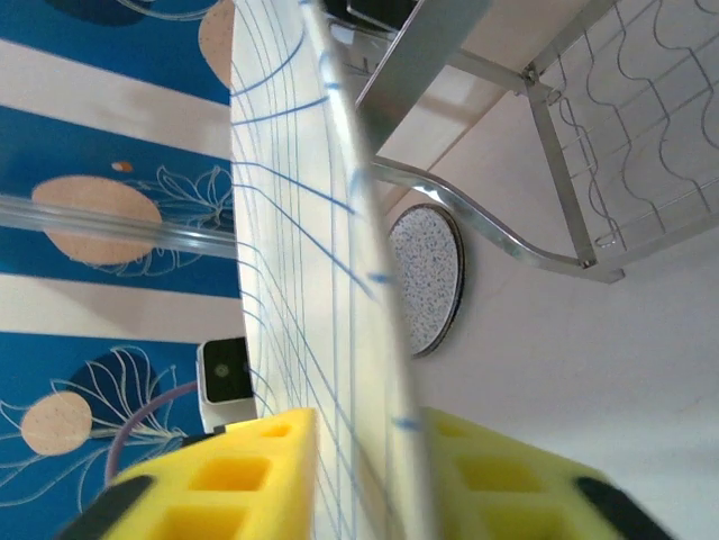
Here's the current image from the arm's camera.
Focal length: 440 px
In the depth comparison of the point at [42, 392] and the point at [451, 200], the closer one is the point at [451, 200].
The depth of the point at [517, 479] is 71 millimeters.
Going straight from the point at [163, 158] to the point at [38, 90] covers 195 millimeters.
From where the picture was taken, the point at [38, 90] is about 630 millimeters away.
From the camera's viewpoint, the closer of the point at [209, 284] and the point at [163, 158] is the point at [163, 158].
